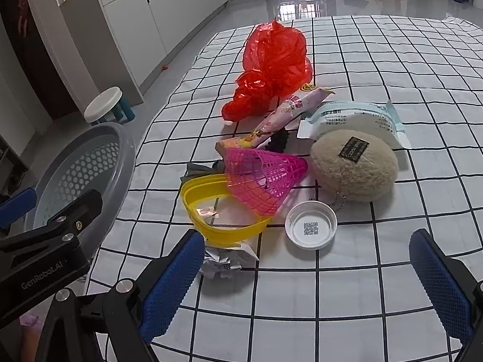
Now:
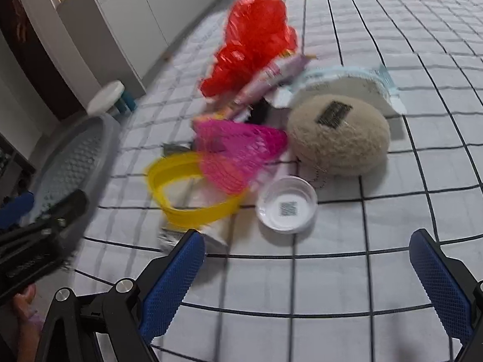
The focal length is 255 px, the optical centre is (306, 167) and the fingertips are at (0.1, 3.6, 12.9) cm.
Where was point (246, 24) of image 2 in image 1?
[265, 52]
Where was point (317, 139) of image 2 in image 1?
[340, 171]
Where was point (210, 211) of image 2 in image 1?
[246, 230]
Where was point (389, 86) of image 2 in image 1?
[396, 122]
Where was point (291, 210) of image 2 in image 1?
[313, 229]
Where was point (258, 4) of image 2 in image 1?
[278, 33]
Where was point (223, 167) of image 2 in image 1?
[251, 190]
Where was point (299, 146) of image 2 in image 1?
[323, 176]
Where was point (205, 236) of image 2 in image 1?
[242, 251]
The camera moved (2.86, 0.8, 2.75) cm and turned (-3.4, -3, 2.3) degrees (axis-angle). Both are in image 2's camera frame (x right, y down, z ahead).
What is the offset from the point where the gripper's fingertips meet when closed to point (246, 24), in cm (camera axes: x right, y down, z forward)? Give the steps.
Match in image 1: (265, 52)
Lens distortion: too large to triangulate
Depth by eye ≈ 25.0 cm
Right of the camera ≈ -6.9 cm
Down from the camera ≈ -16.3 cm
Offset = (right, down, depth) - fingertips = (-6.9, -16.3, 25.0) - (0.1, 3.6, 12.9) = (-7.0, -19.9, 12.1) cm
Between the fingers? no
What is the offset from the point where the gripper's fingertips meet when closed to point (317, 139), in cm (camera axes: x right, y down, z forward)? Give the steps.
Match in image 1: (340, 171)
Lens distortion: small
Corrected for the turn = (340, 171) rotated by (3.4, 3, -2.3) degrees = (354, 154)
Disparity in x = 354 - 317 = 37 px
Pixels from centre = 354 - 306 = 48 px
Depth = (focal length × move right - pixels from centre × move ahead) / disparity = (255 × 2.86 - 48 × 2.75) / 37 = (729.3 - 132) / 37 = 597.3 / 37 = 16.1 cm
Right of the camera = (x - centre x) × depth / focal length = (317 - 306) × 16.1 / 255 = 0.7 cm
Down from the camera = (y - centre y) × depth / focal length = (139 - 167) × 16.1 / 255 = -1.8 cm
Offset = (right, down, depth) - fingertips = (0.7, -1.8, 16.1) - (0.1, 3.6, 12.9) = (0.6, -5.4, 3.2) cm
Between the fingers? no
